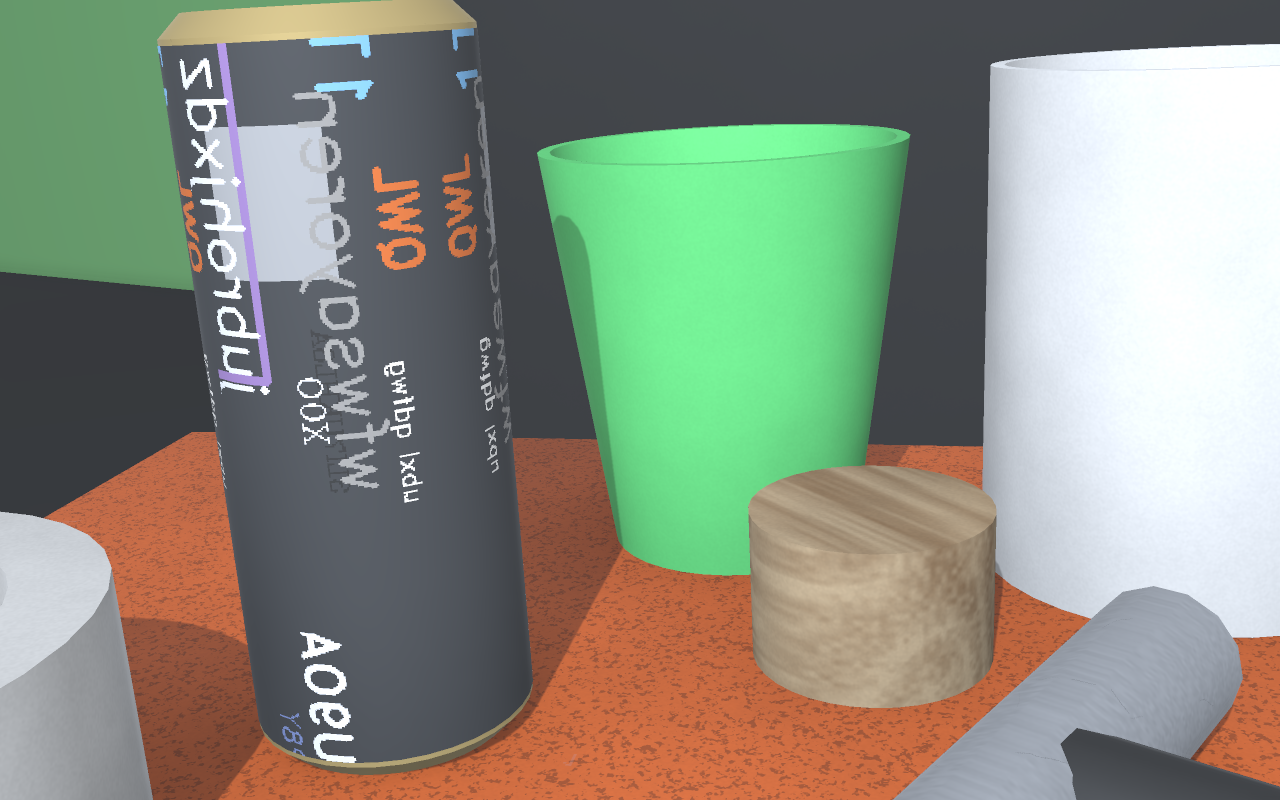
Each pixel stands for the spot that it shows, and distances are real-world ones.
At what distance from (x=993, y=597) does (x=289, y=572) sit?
0.445 feet

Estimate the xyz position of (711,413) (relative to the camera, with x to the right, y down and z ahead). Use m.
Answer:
(0.016, 0.003, 0.302)

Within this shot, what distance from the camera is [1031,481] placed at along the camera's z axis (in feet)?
0.959

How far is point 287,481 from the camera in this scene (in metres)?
0.224

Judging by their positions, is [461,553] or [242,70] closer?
[242,70]

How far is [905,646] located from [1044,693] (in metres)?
0.048

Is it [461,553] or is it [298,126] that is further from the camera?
[461,553]

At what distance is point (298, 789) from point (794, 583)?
0.099m

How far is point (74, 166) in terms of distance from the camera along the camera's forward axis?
4.316 metres

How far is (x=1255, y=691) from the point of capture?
0.254m

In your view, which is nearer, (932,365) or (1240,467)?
(1240,467)

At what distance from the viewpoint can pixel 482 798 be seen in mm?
234

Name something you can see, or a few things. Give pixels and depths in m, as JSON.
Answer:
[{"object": "cylinder", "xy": [873, 585], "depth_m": 0.249}]

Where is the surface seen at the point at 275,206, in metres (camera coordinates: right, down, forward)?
(-0.057, -0.030, 0.210)

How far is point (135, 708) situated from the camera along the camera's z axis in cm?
22.3

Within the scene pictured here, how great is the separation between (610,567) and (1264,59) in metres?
0.198

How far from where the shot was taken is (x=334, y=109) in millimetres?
206

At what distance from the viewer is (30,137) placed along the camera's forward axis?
4.401 m
